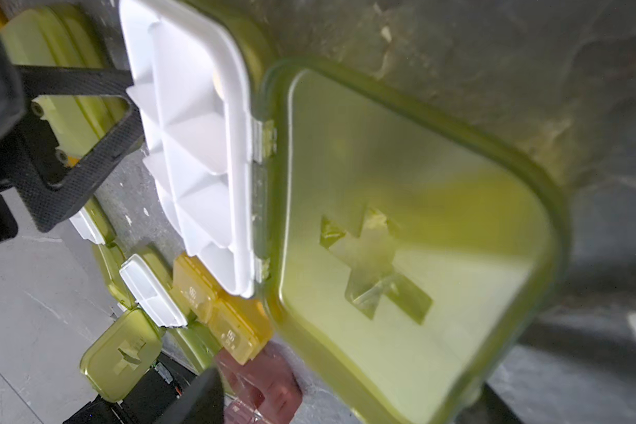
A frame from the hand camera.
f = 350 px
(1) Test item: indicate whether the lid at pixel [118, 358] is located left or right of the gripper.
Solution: left
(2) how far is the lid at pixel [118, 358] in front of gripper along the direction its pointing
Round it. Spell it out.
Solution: eighteen centimetres
